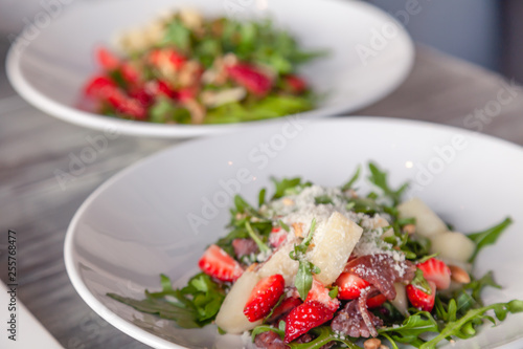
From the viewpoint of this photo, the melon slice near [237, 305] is 52 cm away.
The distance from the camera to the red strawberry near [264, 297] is 51 cm.
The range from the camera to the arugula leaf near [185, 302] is 55 cm.
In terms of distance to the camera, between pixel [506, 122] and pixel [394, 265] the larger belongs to pixel [506, 122].
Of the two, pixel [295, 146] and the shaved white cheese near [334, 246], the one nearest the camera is the shaved white cheese near [334, 246].
